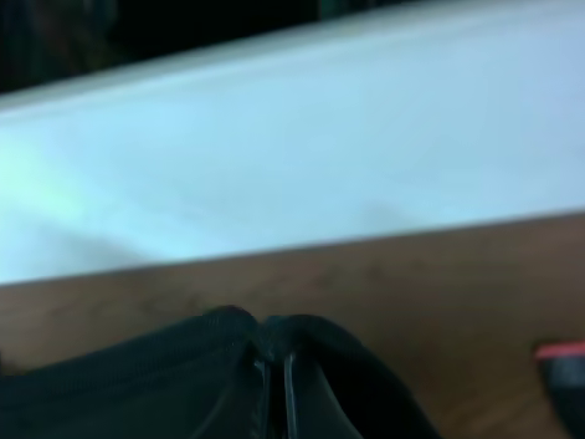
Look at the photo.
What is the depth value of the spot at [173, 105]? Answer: Estimated at 59.1 centimetres.
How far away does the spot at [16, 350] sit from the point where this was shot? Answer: Close to 73.4 centimetres.
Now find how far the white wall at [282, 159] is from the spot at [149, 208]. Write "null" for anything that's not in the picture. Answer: That's roughly 26.4 centimetres.
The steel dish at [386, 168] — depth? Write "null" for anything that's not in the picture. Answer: null
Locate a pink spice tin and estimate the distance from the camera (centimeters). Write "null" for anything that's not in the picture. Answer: null
